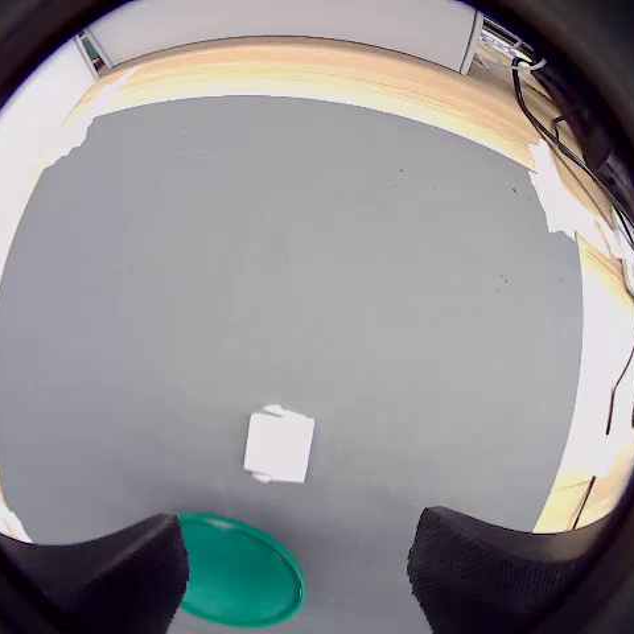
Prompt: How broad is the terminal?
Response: 25mm.

